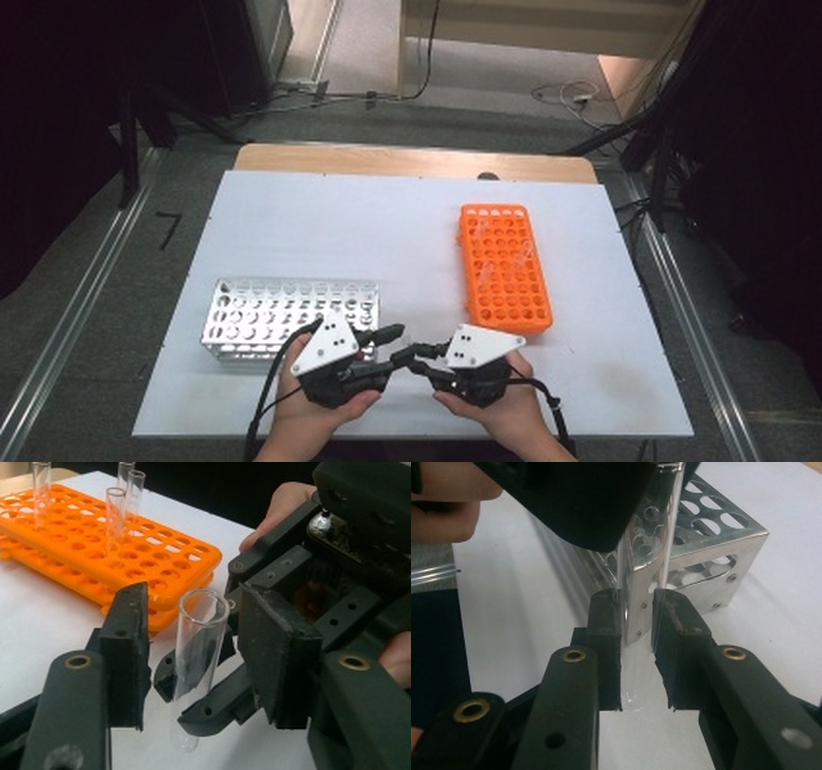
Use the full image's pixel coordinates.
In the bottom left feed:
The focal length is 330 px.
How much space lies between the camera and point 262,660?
0.287ft

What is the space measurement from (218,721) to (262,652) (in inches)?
1.93

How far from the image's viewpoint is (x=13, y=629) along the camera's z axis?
0.26 metres

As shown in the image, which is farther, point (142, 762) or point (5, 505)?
point (5, 505)

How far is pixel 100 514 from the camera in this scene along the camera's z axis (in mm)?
356

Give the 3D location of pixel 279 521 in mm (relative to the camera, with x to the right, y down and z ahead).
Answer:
(35, -46, 164)

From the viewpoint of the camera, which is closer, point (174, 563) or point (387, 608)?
point (387, 608)

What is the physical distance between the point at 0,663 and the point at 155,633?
0.421ft

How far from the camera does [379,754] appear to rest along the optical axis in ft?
0.17

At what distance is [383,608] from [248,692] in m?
0.07

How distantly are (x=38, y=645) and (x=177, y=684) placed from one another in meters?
0.18

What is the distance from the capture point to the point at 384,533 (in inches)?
5.14

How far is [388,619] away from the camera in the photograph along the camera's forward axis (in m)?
0.13

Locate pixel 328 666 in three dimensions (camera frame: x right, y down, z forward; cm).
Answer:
(2.5, 1.0, 7.2)

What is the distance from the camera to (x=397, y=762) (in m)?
0.05

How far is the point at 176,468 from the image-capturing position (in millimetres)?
1185

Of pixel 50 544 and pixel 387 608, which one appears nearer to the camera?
pixel 387 608

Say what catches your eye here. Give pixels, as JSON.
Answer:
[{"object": "clear glass test tube", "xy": [197, 643]}]
